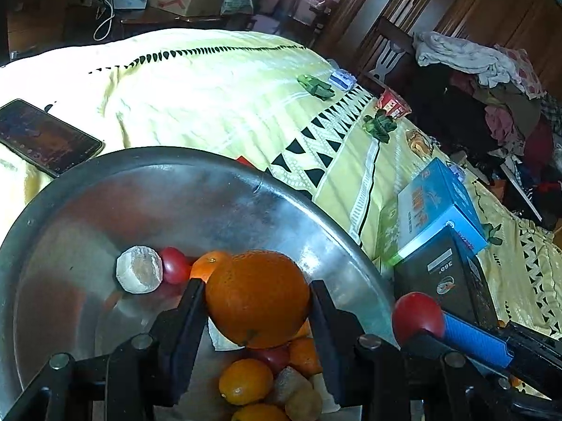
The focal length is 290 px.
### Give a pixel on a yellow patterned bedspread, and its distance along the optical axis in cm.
x=215, y=88, 50.3cm

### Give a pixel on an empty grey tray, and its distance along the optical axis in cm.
There isn't an empty grey tray in this view.

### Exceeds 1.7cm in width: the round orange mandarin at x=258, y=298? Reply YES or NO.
YES.

